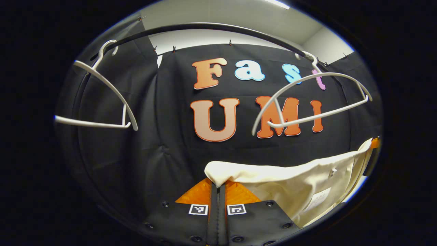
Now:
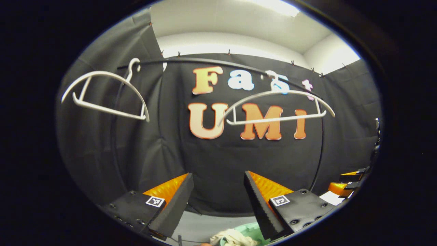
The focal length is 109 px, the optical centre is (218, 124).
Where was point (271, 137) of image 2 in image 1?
[290, 133]
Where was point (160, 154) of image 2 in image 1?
[163, 163]
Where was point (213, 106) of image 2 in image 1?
[221, 101]
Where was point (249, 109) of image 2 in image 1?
[263, 102]
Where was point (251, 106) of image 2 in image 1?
[265, 99]
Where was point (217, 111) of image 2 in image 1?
[227, 107]
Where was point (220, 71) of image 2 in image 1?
[224, 62]
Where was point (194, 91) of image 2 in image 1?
[195, 87]
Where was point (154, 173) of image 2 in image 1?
[159, 187]
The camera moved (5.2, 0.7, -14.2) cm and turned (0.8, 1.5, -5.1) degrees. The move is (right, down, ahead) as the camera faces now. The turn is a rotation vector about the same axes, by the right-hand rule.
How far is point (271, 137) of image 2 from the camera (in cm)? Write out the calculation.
Match in image 1: (290, 133)
Lens distortion: too large to triangulate
Depth by eye ≈ 78.3 cm
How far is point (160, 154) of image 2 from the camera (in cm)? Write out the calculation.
Match in image 1: (163, 163)
Lens distortion: too large to triangulate
Depth by eye ≈ 72.2 cm
